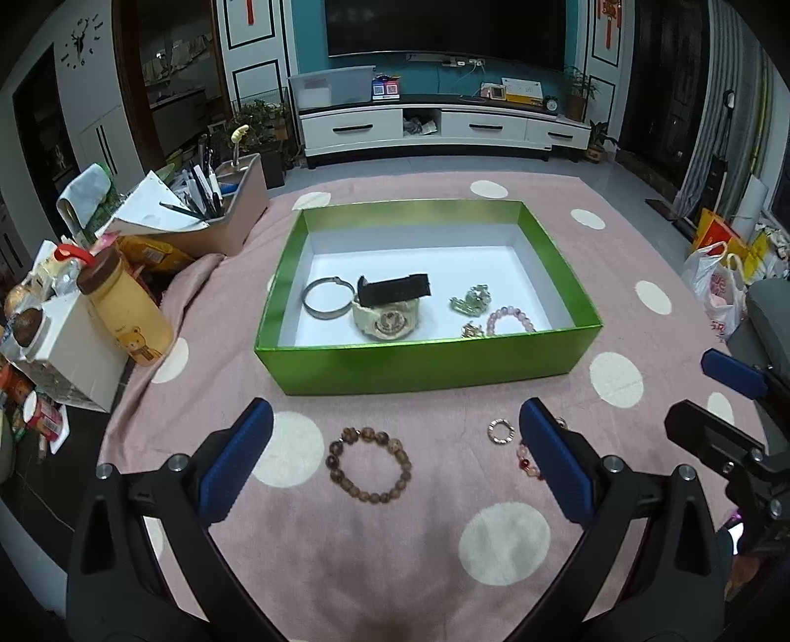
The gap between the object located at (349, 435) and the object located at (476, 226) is 3.1 centimetres.
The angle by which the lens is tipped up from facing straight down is 39°.
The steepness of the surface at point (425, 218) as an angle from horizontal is 88°.
